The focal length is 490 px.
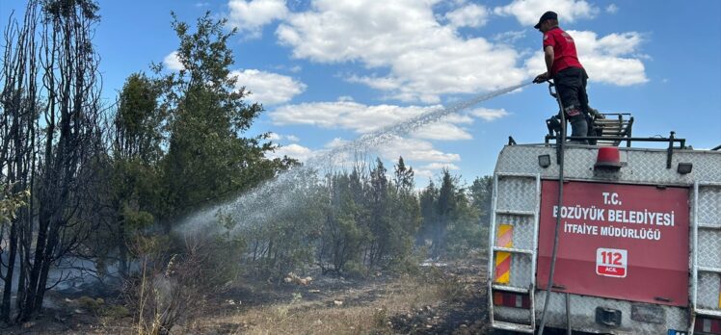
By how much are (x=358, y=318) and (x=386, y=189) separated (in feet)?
43.2

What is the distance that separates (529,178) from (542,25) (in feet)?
7.96

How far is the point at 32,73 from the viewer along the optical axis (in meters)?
8.59

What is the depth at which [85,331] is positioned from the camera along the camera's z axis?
8070mm

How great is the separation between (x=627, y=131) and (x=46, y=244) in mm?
9773

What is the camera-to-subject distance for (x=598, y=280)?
16.2 ft

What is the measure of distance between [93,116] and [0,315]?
12.5ft

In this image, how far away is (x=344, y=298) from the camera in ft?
42.3

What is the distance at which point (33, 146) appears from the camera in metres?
8.56

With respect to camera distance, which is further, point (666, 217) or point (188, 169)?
point (188, 169)

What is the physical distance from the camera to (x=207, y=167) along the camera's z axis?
35.7 ft

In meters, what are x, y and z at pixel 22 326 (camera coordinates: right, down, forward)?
(-5.69, 2.69, 8.29)

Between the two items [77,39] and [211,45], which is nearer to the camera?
[77,39]

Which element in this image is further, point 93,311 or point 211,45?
point 211,45

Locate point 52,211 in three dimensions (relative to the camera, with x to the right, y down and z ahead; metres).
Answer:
(-5.23, 0.75, 8.36)

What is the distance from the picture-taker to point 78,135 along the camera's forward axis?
877 cm

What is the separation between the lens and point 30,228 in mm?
8445

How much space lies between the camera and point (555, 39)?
6.23m

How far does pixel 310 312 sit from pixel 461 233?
1982 cm

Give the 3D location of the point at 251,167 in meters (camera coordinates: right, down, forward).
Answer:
(-2.47, 0.01, 11.11)

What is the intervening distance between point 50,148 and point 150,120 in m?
2.69

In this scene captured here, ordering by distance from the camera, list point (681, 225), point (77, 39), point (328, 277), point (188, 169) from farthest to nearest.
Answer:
point (328, 277) → point (188, 169) → point (77, 39) → point (681, 225)

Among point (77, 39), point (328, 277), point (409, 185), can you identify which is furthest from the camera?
point (409, 185)
